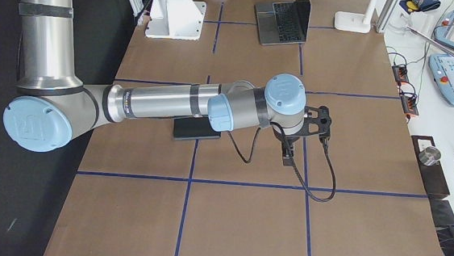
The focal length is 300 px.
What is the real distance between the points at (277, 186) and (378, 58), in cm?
76.3
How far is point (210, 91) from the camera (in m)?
0.712
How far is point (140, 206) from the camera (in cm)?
97.6
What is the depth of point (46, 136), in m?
0.571
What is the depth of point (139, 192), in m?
0.999
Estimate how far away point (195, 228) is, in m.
0.936
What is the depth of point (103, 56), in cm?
136.7
